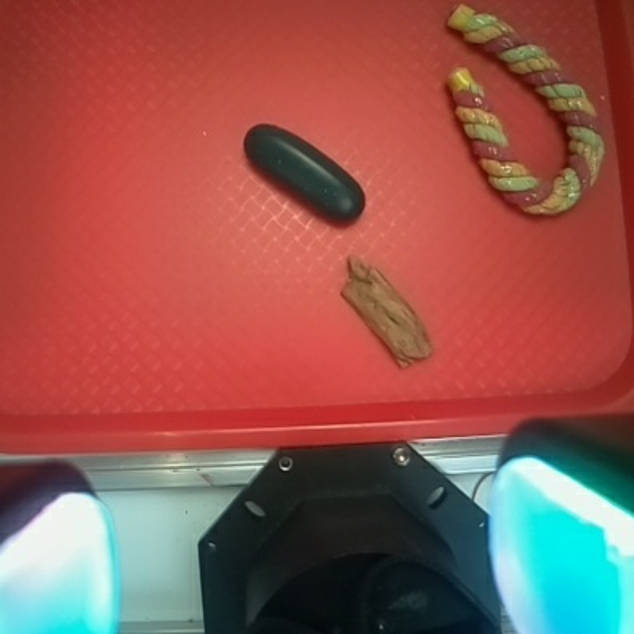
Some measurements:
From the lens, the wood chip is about 0.277 m away.
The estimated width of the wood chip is 0.023 m.
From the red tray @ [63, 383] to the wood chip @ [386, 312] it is 0.178 m.
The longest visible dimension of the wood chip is 0.064 m.
